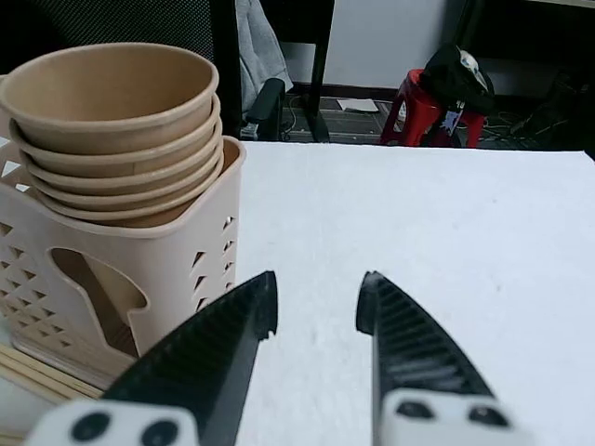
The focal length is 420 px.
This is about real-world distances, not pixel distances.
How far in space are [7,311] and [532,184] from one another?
0.500m

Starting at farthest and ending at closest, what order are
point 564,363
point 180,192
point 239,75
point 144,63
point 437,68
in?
point 437,68, point 239,75, point 564,363, point 144,63, point 180,192

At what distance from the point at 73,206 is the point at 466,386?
0.439 ft

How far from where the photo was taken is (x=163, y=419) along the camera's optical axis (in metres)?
0.072

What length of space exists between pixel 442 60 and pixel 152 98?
1355mm

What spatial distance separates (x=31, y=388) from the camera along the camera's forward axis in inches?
9.96

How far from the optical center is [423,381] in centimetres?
8.6

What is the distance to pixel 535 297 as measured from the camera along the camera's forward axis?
353mm

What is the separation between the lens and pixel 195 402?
8.0 centimetres

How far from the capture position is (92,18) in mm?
596

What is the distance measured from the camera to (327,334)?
30.5 centimetres

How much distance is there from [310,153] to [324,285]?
190mm

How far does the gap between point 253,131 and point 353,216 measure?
384 mm

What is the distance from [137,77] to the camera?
7.15 inches

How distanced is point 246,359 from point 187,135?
0.079m

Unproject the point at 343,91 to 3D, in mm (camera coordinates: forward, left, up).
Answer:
(2116, -184, 665)

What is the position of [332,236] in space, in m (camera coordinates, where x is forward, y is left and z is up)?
(0.381, -0.023, -0.012)

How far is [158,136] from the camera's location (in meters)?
0.135

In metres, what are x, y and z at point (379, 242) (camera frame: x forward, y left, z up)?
(0.383, -0.067, -0.018)

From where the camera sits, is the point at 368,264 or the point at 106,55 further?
the point at 368,264

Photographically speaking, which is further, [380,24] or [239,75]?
[380,24]

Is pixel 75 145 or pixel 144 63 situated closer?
pixel 75 145

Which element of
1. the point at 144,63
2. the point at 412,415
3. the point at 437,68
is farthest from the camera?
the point at 437,68
